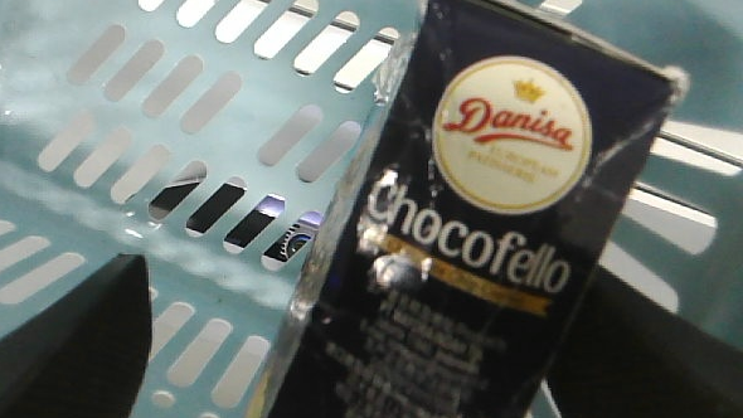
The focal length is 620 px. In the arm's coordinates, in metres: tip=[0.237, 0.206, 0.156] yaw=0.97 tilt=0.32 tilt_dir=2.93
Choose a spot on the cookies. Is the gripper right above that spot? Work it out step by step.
Cookies: pixel (480, 236)
Where the gripper would land: (343, 298)
Error right in the picture ≈ 0.022 m
Error up in the picture ≈ 0.019 m
Picture right, in the arm's axes = (cos(yaw), sin(yaw)) = (cos(0.97), sin(0.97)) = (0.565, 0.825)
Picture up, in the arm's axes = (-sin(yaw), cos(yaw)) = (-0.825, 0.565)
Move = error right · picture right + error up · picture up = 0.022 · (0.565, 0.825) + 0.019 · (-0.825, 0.565) = (-0.003, 0.029) m
Goal = tip + move = (0.237, 0.206) + (-0.003, 0.029) = (0.234, 0.235) m
Distance to move = √((-0.003)² + 0.029²) = 0.029 m
Lined up (within 0.02 m)? 0.029 ≥ 0.02, so no
